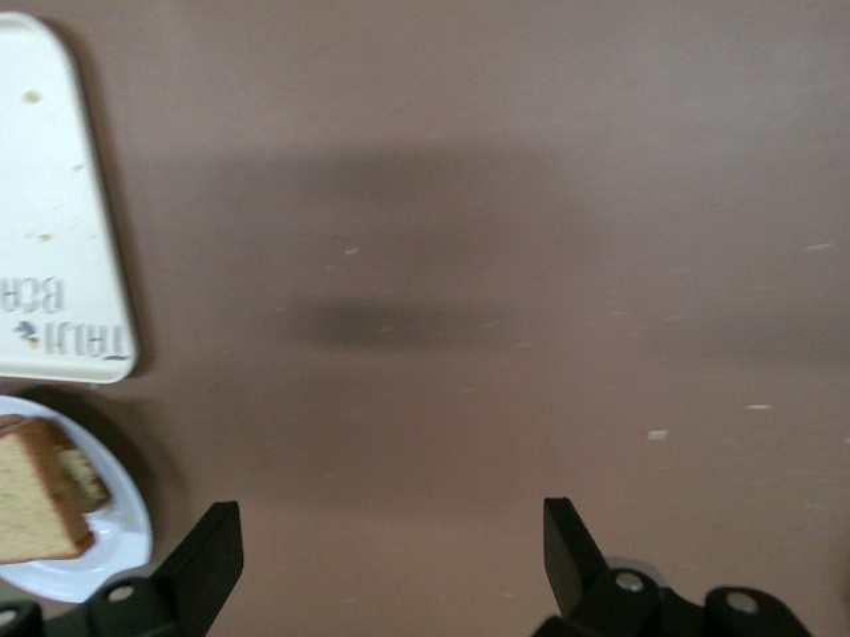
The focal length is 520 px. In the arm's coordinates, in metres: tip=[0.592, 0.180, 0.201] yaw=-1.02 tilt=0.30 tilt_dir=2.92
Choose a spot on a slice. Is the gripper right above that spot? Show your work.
Slice: pixel (43, 523)
Spot straight below the gripper: (472, 312)
Offset right in the picture: about -0.319 m
Offset up in the picture: about -0.162 m
Picture right, in the arm's axes = (cos(yaw), sin(yaw)) = (cos(-1.02), sin(-1.02)) = (0.523, -0.852)
Picture up, in the arm's axes = (-sin(yaw), cos(yaw)) = (0.852, 0.523)
Move = offset right * picture right + offset up * picture up = -0.319 * (0.523, -0.852) + (-0.162) * (0.852, 0.523) = (-0.305, 0.187) m
Target = tip + move = (0.592, 0.180) + (-0.305, 0.187) = (0.287, 0.367) m
Distance to move = sqrt((-0.305)^2 + 0.187^2) = 0.358 m
Lined up (within 0.02 m)? 0.358 >= 0.02, so no
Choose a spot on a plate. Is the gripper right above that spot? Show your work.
Plate: pixel (120, 524)
Spot straight below the gripper: (472, 312)
Offset right in the picture: about -0.301 m
Offset up in the picture: about -0.200 m
Picture right, in the arm's axes = (cos(yaw), sin(yaw)) = (cos(-1.02), sin(-1.02)) = (0.523, -0.852)
Picture up, in the arm's axes = (-sin(yaw), cos(yaw)) = (0.852, 0.523)
Move = offset right * picture right + offset up * picture up = -0.301 * (0.523, -0.852) + (-0.200) * (0.852, 0.523) = (-0.328, 0.152) m
Target = tip + move = (0.592, 0.180) + (-0.328, 0.152) = (0.264, 0.332) m
Distance to move = sqrt((-0.328)^2 + 0.152^2) = 0.362 m
Lined up (within 0.02 m)? 0.362 >= 0.02, so no
